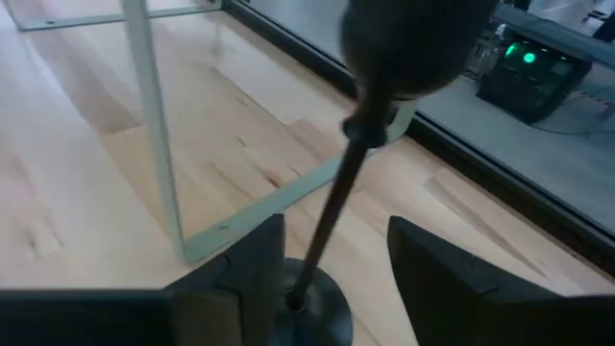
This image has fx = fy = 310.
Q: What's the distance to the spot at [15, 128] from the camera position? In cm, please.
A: 22.0 cm
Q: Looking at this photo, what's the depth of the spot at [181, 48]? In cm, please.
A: 34.6 cm
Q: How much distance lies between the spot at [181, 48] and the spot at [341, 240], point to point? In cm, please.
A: 28.4 cm
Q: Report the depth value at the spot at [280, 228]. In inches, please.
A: 3.6 in
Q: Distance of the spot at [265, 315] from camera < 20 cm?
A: Yes
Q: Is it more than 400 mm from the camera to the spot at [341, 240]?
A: No
